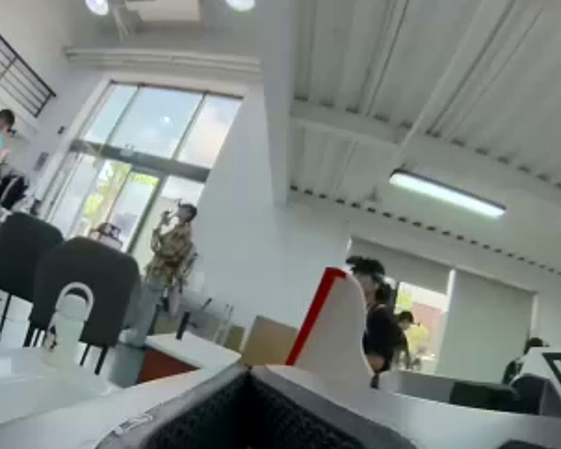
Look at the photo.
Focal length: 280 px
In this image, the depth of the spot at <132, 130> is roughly 4.9 m.
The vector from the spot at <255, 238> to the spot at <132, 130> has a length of 3.4 m.
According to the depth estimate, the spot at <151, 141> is 4.9 m from the camera.
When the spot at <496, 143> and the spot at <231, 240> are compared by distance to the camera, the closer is the spot at <496, 143>.
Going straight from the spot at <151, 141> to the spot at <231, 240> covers 2.6 m.
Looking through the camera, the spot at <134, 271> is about 1.0 m away.
